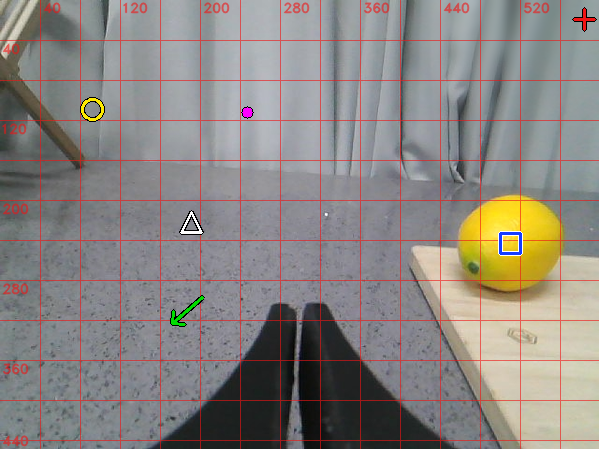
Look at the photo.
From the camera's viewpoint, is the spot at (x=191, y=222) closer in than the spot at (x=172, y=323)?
No
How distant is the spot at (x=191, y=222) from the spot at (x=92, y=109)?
Around 13.4 in
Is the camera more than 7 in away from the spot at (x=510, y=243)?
Yes
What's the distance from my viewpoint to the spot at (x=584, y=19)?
Around 27.9 in
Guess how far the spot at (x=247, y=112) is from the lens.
Around 28.4 in
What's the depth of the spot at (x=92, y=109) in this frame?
Around 28.2 in
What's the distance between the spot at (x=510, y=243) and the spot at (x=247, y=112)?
Around 19.4 in
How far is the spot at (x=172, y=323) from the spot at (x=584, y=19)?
Around 29.4 in
